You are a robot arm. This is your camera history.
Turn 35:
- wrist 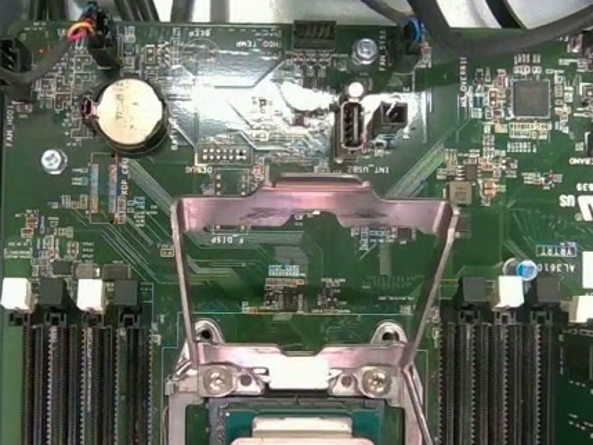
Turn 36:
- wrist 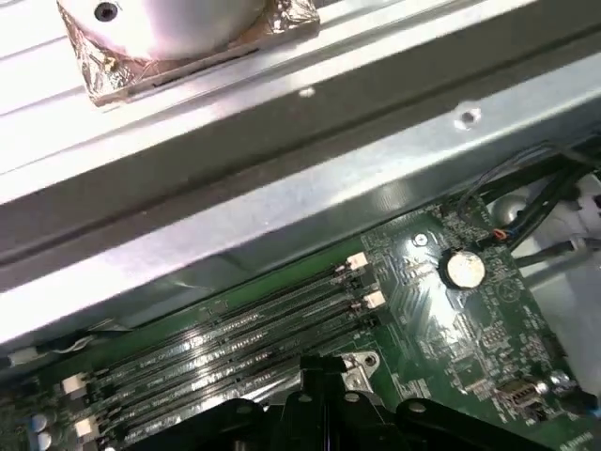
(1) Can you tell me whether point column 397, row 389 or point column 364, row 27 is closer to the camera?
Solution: Point column 397, row 389 is closer to the camera.
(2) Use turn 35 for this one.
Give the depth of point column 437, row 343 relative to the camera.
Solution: Around 0.17 metres.
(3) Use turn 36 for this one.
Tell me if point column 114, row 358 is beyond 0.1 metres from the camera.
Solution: Yes
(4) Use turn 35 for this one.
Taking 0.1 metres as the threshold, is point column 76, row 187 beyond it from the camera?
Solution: Yes
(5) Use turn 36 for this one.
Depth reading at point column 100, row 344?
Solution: 0.19 metres, roughly.
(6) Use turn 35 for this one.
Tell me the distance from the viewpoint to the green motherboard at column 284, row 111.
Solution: I'd estimate 0.17 metres.
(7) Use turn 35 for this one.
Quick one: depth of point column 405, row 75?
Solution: I'd say 0.18 metres.
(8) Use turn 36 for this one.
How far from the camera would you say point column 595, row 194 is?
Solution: Looks like 0.21 metres.
